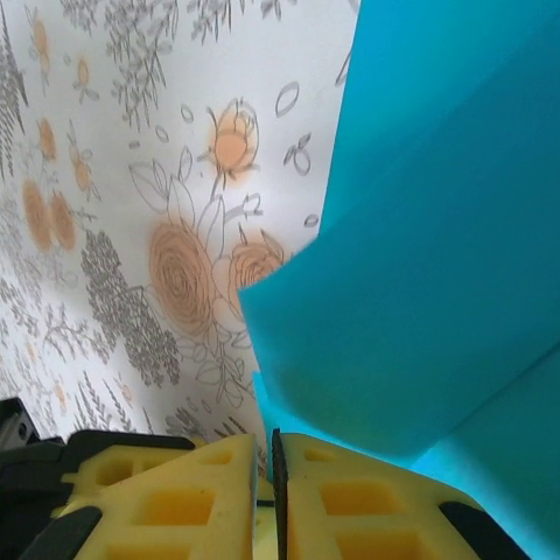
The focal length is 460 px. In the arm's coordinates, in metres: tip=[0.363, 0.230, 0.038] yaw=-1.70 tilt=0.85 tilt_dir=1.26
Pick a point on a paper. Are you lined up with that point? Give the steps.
Paper: pixel (469, 233)
Where the gripper would land, going straight down: (339, 410)
Offset right in the picture: about 0.026 m
Offset up in the picture: about 0.047 m
Picture right, in the arm's axes = (cos(yaw), sin(yaw)) = (cos(-1.70), sin(-1.70)) = (-0.129, -0.992)
Picture up, in the arm's axes = (-sin(yaw), cos(yaw)) = (0.992, -0.129)
Move = offset right * picture right + offset up * picture up = 0.026 * (-0.129, -0.992) + 0.047 * (0.992, -0.129) = (0.043, -0.032) m
Goal = tip + move = (0.363, 0.230) + (0.043, -0.032) = (0.406, 0.198) m
Length of the move = sqrt(0.043^2 + (-0.032)^2) = 0.054 m
Lined up (within 0.02 m)? 0.054 >= 0.02, so no
